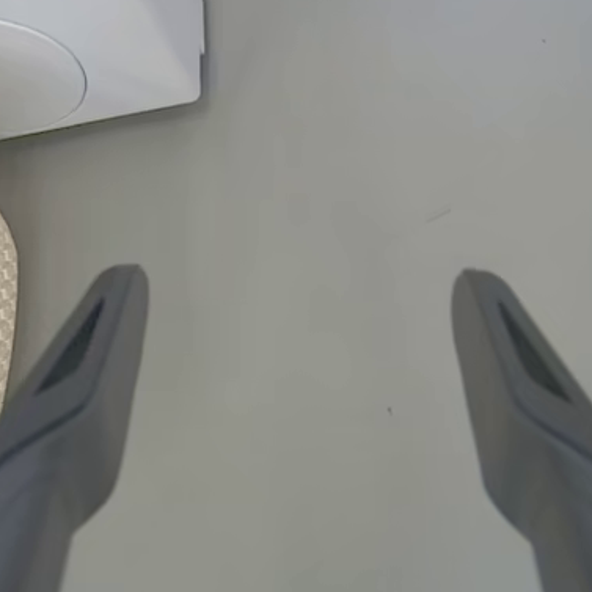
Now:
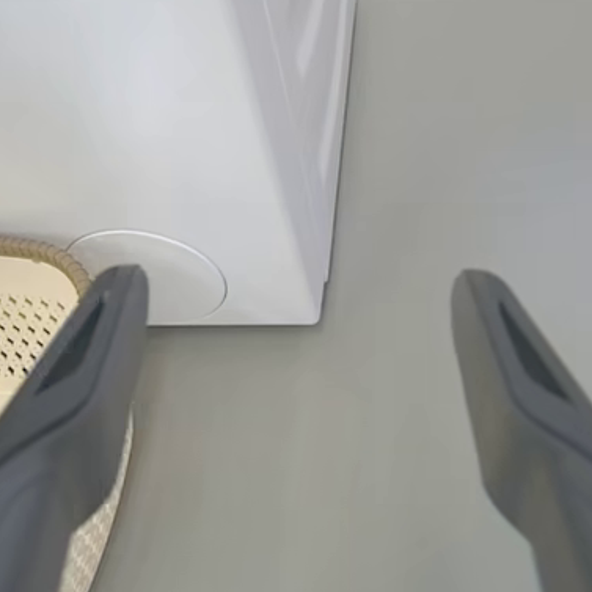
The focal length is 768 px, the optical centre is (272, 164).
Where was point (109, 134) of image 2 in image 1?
out of view
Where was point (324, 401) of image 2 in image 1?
[219, 177]
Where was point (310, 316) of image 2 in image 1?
[188, 93]
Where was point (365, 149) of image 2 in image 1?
out of view
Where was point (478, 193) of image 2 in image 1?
out of view
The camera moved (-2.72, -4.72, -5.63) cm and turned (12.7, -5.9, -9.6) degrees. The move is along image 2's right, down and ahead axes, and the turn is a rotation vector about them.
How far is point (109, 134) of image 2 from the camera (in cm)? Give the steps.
Same point in image 1: out of view, so can't triangulate
Depth: about 39.6 cm
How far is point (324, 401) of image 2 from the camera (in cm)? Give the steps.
Same point in image 1: (219, 177)
Lens distortion: small
Corrected for the turn = (219, 177) rotated by (-12.7, 5.9, 9.6) degrees = (282, 347)
Shift in y = 347 - 401 = -54 px
Pixels from centre = 347 - 164 = 183 px
Depth = (focal length * move down - pixels from centre * move ahead) / shift = (768 * (-4.72) - 183 * (-5.63)) / (-54) = (-3624.96 - (-1030.29)) / (-54) = -2594.67 / (-54) = 48.0 cm
